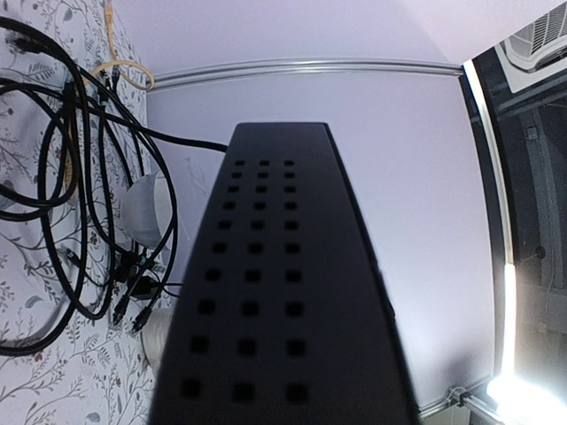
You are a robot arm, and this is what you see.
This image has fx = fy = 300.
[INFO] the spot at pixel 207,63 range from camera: 66.4 cm
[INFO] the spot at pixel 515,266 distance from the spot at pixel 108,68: 241.8 cm
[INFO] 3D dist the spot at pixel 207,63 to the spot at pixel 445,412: 121.5 cm
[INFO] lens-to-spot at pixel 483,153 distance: 192.0 cm
